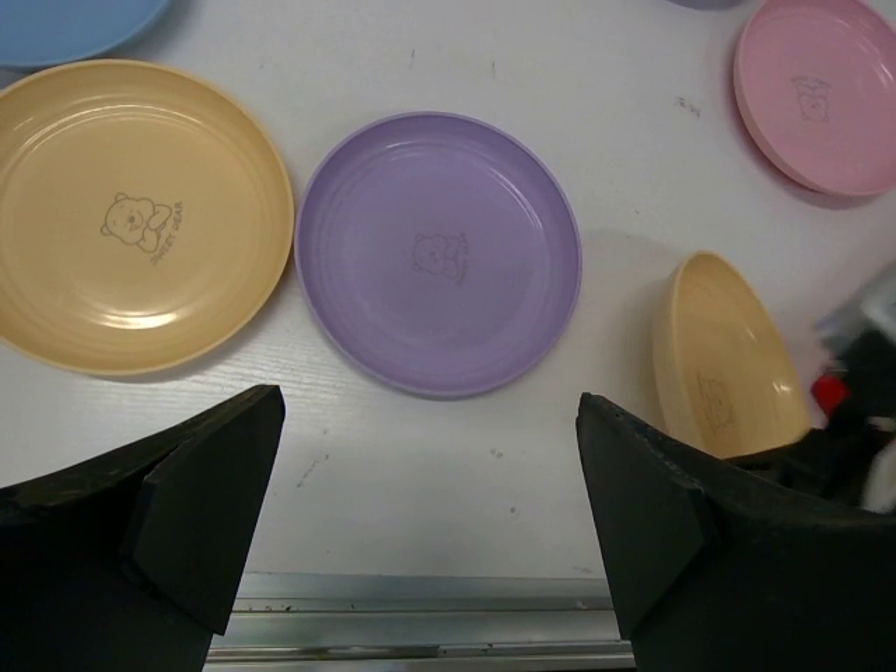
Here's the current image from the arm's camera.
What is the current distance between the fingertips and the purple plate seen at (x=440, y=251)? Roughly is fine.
260 millimetres

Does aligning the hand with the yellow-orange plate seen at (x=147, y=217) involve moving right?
No

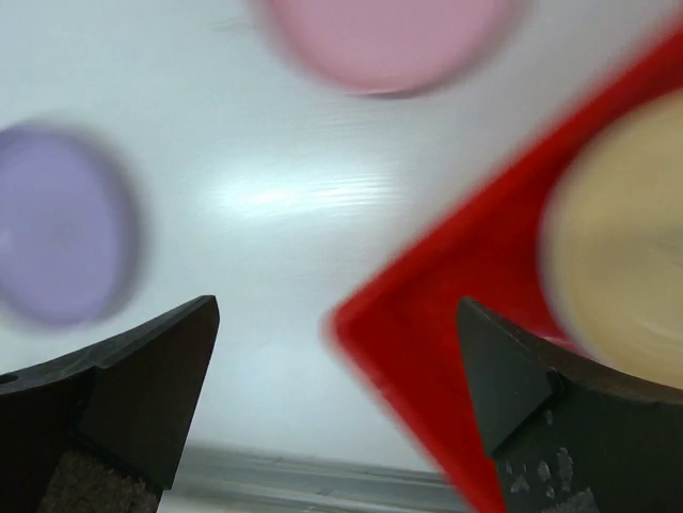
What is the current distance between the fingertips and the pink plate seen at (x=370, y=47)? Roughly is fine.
246 millimetres

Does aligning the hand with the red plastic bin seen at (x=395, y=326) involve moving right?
Yes

